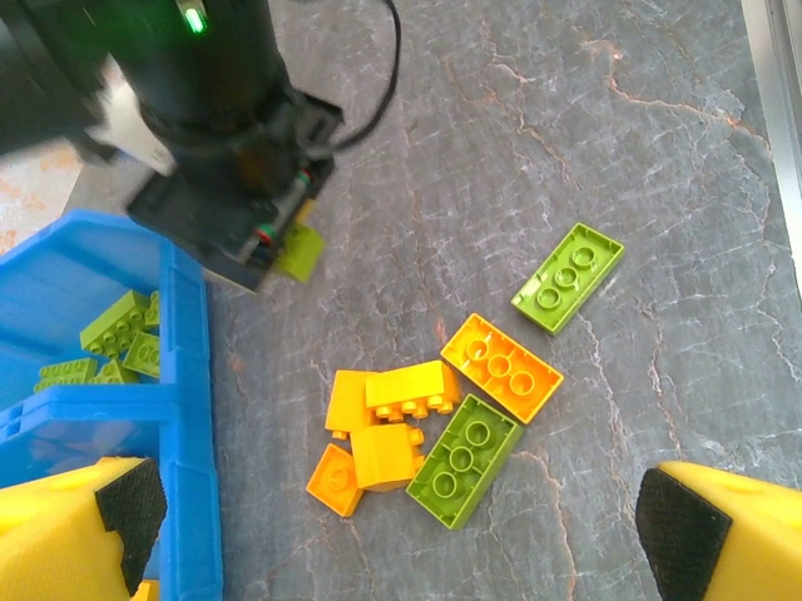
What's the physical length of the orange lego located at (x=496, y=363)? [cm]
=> 6.4 cm.
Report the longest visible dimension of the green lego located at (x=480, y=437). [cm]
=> 6.4 cm.
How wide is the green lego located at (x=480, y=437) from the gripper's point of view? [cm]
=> 3.5 cm.
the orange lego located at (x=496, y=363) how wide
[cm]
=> 3.3 cm.
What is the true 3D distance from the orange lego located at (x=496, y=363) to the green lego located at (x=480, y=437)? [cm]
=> 4.2 cm.
